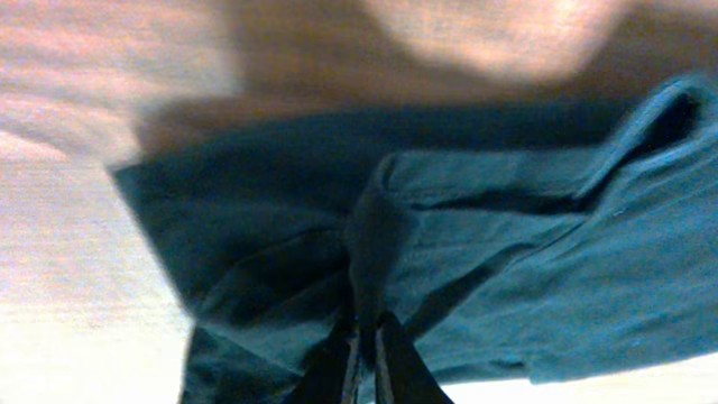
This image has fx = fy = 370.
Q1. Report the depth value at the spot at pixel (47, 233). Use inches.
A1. approx. 5.8 inches

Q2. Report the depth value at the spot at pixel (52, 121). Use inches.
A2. approx. 5.1 inches

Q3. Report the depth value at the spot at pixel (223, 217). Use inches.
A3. approx. 5.5 inches

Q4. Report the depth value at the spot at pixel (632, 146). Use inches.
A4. approx. 5.3 inches

